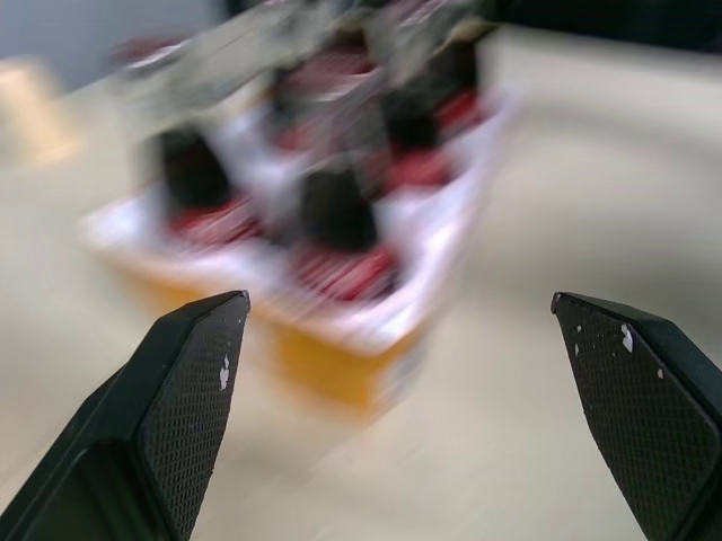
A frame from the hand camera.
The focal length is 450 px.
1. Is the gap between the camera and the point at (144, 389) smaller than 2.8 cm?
nope
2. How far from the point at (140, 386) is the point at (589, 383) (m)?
Around 0.08 m, point to point.
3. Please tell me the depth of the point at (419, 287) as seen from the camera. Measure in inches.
It's roughly 8 in from the lens.
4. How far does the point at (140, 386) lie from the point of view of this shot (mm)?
Depth: 62 mm.
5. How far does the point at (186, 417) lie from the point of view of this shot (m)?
Maybe 0.07 m.
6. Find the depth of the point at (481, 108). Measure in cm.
Roughly 30 cm from the viewpoint.
